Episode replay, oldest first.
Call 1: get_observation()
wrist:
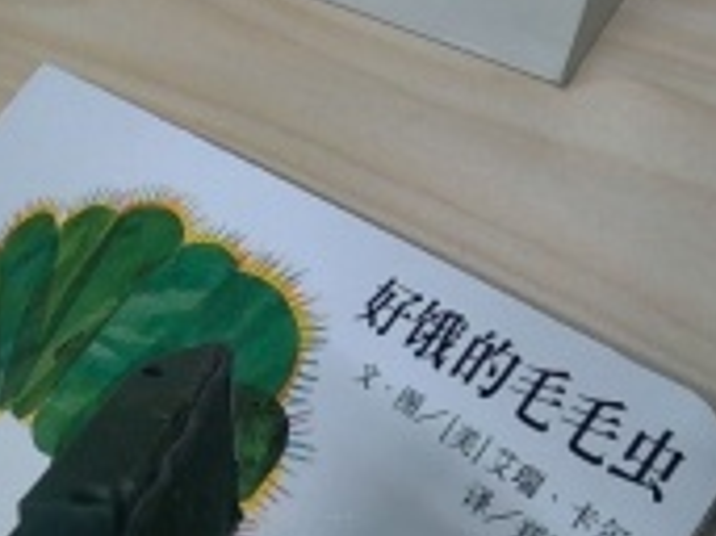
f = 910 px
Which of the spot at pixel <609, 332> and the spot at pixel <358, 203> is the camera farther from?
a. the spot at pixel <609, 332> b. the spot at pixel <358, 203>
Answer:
b
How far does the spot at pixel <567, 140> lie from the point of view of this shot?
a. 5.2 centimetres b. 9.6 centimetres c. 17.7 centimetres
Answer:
c
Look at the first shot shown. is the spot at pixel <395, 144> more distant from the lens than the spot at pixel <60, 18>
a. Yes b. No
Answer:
b
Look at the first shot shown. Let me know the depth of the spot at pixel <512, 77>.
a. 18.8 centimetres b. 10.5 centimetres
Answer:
a
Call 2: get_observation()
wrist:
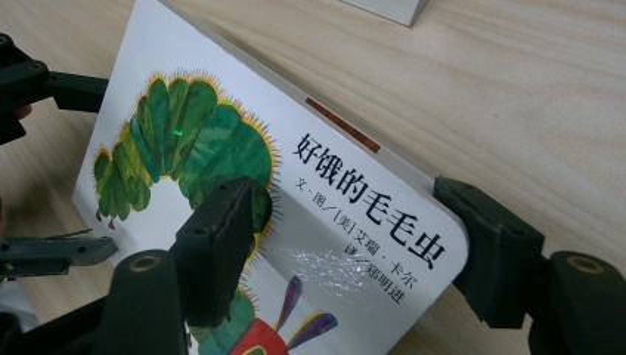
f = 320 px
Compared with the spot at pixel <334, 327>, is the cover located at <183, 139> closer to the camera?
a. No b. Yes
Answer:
a
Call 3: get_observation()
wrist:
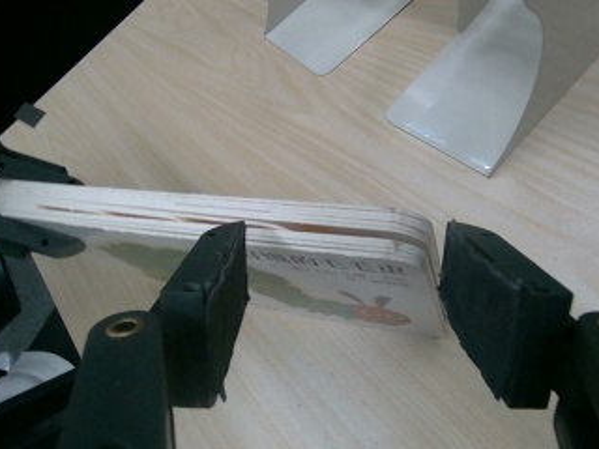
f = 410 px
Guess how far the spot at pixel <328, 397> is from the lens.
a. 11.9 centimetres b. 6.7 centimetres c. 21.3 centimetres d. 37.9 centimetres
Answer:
c
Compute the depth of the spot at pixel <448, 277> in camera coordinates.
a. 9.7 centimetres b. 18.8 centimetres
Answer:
a
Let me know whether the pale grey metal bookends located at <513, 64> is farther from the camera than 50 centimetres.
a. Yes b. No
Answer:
b
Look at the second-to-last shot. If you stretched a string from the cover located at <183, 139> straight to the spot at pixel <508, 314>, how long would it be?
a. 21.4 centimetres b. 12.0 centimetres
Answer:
b
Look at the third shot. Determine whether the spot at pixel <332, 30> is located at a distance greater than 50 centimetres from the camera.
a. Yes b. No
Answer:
b
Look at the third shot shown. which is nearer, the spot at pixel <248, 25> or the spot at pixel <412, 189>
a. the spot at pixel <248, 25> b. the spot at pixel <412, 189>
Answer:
b
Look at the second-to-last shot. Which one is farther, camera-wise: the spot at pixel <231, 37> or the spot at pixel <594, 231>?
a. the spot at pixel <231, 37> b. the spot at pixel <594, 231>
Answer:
a
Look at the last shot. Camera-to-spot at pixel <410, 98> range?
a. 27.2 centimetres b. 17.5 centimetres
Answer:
a
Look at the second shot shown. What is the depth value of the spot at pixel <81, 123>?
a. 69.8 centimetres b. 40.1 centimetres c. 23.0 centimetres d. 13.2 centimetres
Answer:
c
